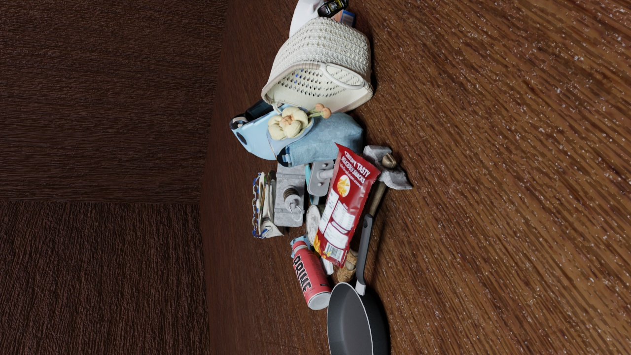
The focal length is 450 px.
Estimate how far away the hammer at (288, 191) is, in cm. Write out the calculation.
Opposite edges: (292, 167), (289, 227)
Actual size parallel to the image plane ≈ 14.6 cm
Size in the image = √((292 - 289)² + (227 - 167)²) = 60 px
Distance from the camera = focal length · actual size / size in the image = 450 · 14.6 / 60 = 109.5 cm
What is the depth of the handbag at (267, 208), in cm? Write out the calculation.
Opposite edges: (259, 172), (268, 238)
Actual size parallel to the image plane ≈ 19.2 cm
Size in the image = √((268 - 259)² + (238 - 172)²) = 67 px
Distance from the camera = focal length · actual size / size in the image = 450 · 19.2 / 67 = 129.0 cm
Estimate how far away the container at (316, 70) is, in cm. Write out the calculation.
Opposite edges: (261, 90), (373, 90)
Actual size parallel to the image plane ≈ 22.9 cm
Size in the image = 373 - 261 = 112 px
Distance from the camera = focal length · actual size / size in the image = 450 · 22.9 / 112 = 92.0 cm
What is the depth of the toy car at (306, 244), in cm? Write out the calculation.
Opposite edges: (290, 255), (312, 244)
Actual size parallel to the image plane ≈ 6.2 cm
Size in the image = √((312 - 290)² + (255 - 244)²) = 25 px
Distance from the camera = focal length · actual size / size in the image = 450 · 6.2 / 25 = 111.6 cm
